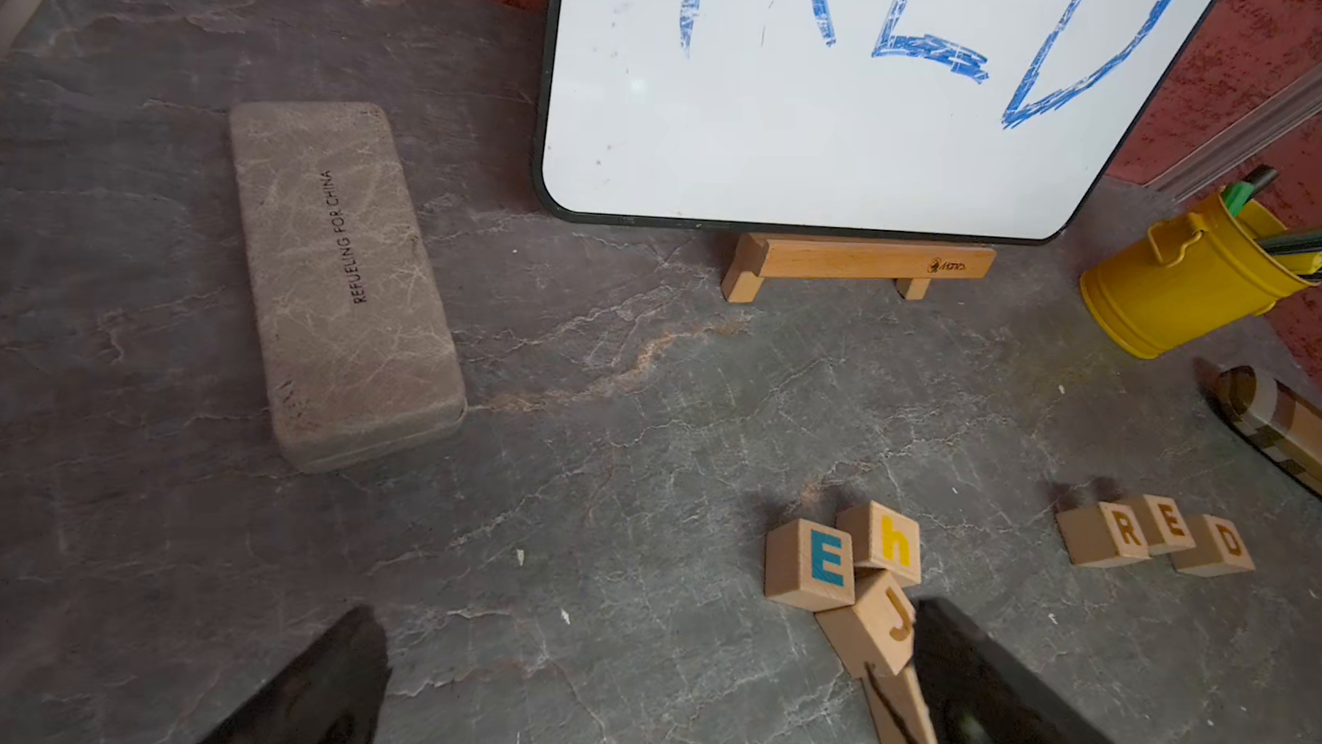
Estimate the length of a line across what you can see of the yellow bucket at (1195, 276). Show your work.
Actual size ~ 9.1 cm
Opposite edges: (1164, 222), (1217, 327)
Apparent size = sqrt((1217 - 1164)**2 + (327 - 222)**2) = 118 px
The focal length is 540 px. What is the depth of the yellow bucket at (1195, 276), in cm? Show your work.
Distance = focal length * actual size / apparent size = 540 * 9.1 / 118 = 41.6 cm
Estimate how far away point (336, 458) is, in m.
0.204
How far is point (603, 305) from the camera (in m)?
0.302
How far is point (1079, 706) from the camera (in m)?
0.287
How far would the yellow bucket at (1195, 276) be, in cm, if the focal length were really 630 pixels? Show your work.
Distance = focal length * actual size / apparent size = 630 * 9.1 / 118 = 48.6 cm
